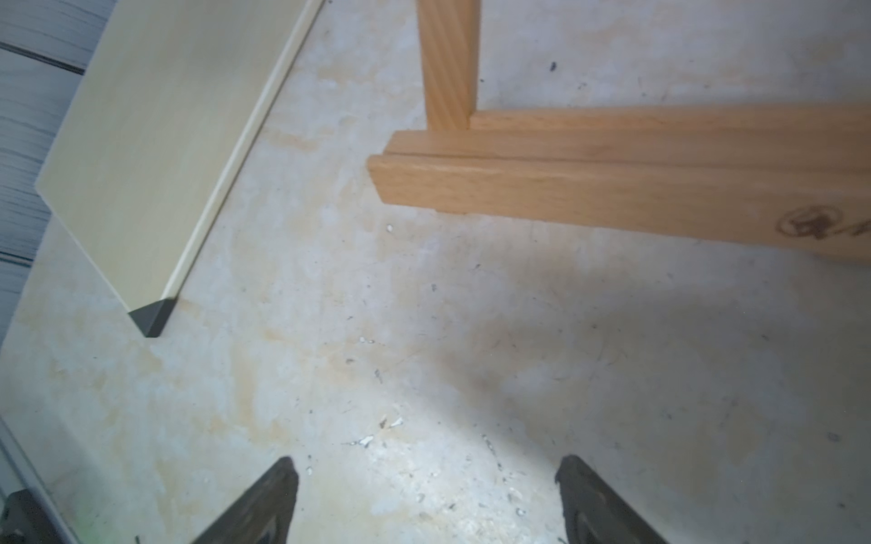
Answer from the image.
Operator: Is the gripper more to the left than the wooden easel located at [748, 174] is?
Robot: yep
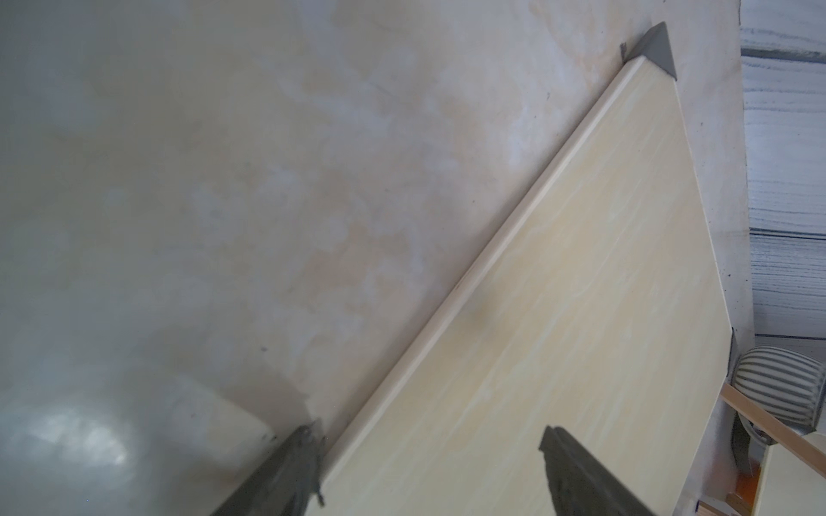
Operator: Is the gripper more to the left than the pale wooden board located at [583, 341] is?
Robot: yep
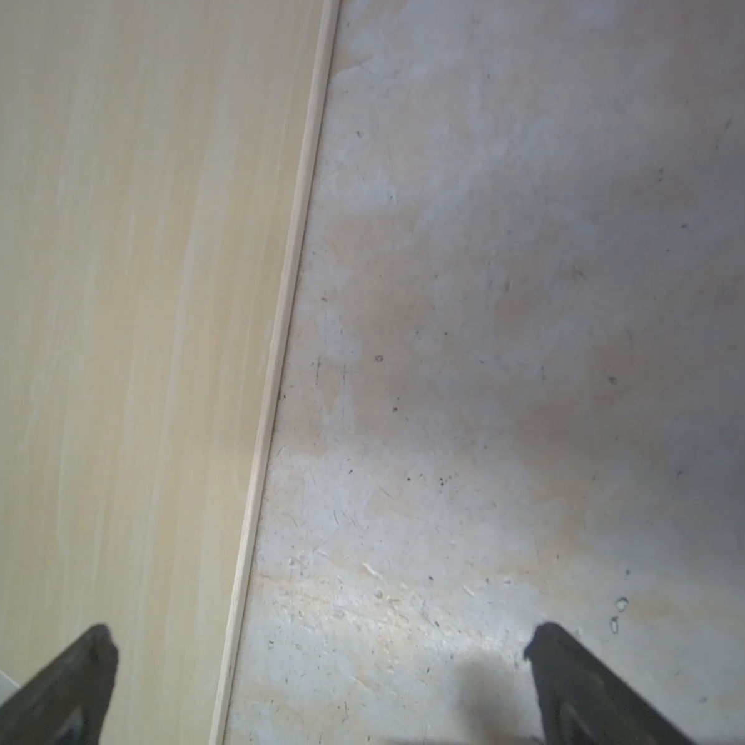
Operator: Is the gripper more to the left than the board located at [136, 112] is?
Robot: nope
